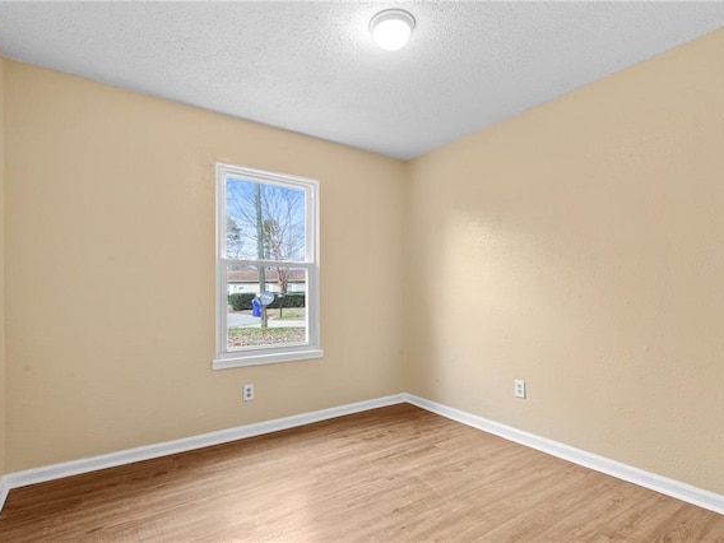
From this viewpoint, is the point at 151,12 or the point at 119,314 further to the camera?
the point at 119,314

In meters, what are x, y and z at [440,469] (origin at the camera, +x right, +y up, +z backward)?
(0.50, -1.27, -2.50)

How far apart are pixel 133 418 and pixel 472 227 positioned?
9.80 feet

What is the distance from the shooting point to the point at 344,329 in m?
3.65

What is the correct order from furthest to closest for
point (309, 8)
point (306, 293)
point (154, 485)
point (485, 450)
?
point (306, 293) → point (485, 450) → point (154, 485) → point (309, 8)

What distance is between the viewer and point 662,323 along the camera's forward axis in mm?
2287

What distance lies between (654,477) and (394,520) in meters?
1.56

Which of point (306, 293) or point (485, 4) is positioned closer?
point (485, 4)

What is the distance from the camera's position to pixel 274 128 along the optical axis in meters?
3.26

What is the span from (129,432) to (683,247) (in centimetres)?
356

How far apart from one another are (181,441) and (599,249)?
3141mm

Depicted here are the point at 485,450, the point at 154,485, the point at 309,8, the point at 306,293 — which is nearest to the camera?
the point at 309,8

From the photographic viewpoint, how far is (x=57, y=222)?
2349 mm

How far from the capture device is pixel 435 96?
9.12 feet

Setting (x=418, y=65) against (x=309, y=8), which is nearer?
(x=309, y=8)

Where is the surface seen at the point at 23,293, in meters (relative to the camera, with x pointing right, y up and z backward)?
(-2.02, -0.13, -2.24)

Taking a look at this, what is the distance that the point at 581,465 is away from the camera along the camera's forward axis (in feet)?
8.43

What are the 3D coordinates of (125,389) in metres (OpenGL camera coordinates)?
(-1.58, -0.79, -2.53)

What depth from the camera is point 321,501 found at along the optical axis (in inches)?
83.0

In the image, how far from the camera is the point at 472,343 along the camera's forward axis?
3400 mm

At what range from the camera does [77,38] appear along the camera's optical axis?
207cm

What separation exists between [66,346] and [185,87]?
1843 millimetres

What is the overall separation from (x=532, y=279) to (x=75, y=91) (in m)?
3.38
